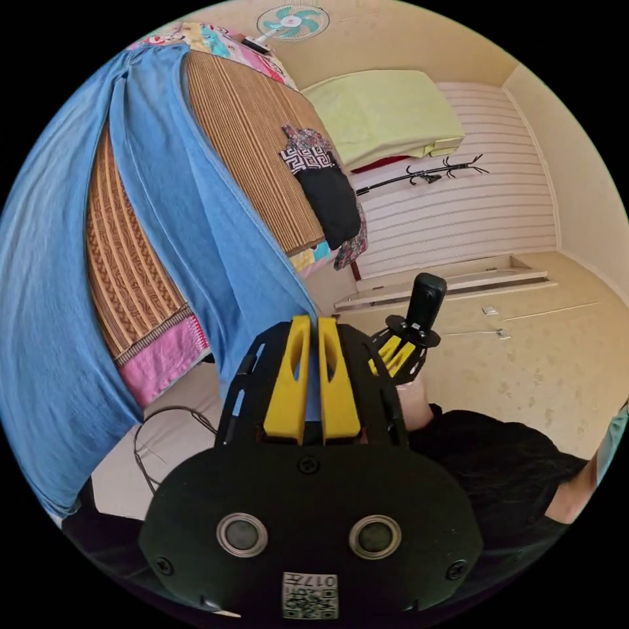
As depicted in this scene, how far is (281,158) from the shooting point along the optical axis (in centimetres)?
48.6

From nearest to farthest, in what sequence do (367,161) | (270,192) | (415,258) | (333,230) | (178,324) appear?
(178,324) < (270,192) < (333,230) < (367,161) < (415,258)

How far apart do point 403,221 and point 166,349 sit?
2.36 meters

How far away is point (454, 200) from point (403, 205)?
0.60 metres

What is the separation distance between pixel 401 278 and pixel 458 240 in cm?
88.9

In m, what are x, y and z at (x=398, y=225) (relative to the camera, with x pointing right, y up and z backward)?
(0.977, 1.130, -1.883)

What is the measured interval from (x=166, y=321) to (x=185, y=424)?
98.9 cm

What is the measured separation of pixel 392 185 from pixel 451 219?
2.532 feet

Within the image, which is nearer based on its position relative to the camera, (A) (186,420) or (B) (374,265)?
(A) (186,420)

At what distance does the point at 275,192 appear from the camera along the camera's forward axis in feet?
1.55

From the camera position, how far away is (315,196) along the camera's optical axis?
1.893 feet

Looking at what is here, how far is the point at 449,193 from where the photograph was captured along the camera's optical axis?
1.38m

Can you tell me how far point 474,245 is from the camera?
1553mm

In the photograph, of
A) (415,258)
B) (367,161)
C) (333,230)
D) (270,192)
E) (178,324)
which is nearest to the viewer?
(178,324)

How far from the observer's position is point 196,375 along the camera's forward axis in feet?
3.13

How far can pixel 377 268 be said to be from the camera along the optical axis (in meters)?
2.38

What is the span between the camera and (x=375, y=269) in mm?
2395

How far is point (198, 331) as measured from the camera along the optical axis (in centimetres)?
25.5

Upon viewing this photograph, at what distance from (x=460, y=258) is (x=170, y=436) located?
3079mm

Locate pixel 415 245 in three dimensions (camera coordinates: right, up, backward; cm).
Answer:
(121.4, 92.5, -194.5)

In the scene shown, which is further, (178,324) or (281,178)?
(281,178)

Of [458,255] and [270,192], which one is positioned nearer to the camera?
[270,192]

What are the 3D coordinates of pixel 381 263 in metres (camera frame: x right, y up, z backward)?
(0.866, 0.778, -2.303)
